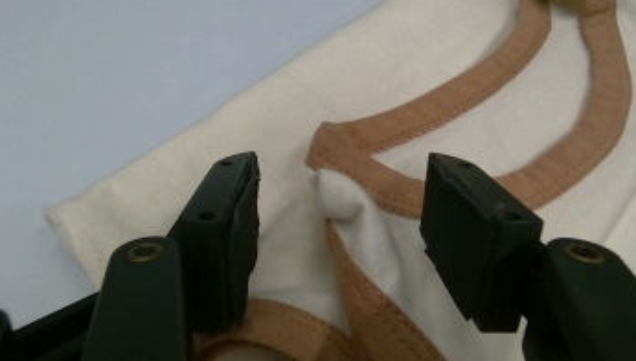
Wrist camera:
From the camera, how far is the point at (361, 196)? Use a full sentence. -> From where the picture was taken, the point at (361, 196) is about 104 millimetres away.
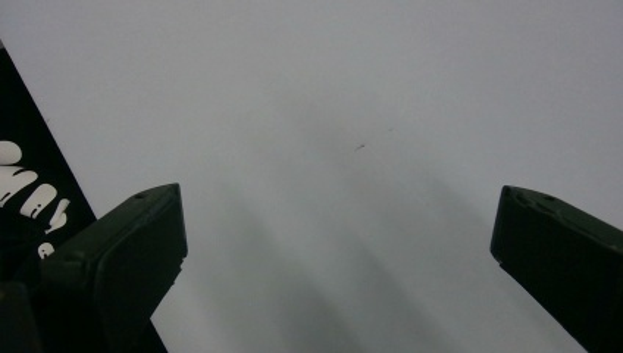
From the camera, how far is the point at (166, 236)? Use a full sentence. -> From where the picture was taken, the point at (166, 236) is about 78 millimetres away.
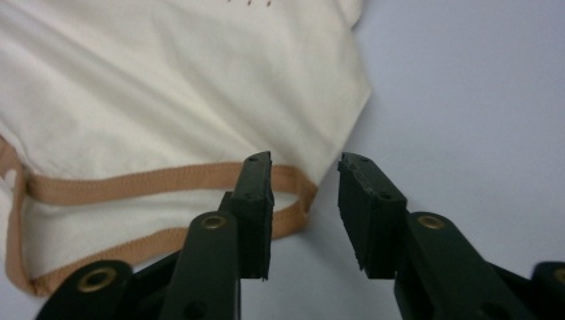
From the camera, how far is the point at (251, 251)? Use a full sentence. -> From where the picture was taken, the point at (251, 251) is about 74 millimetres away.
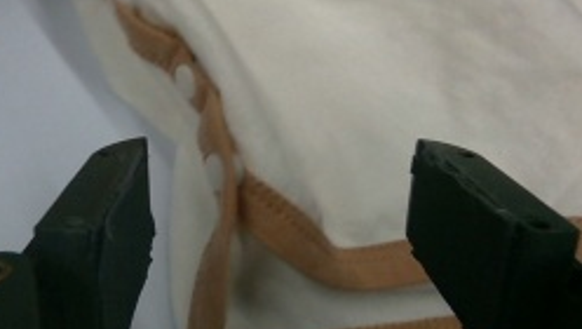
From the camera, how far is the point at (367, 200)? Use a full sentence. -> From where the picture was taken, the point at (367, 200) is about 148 millimetres away.
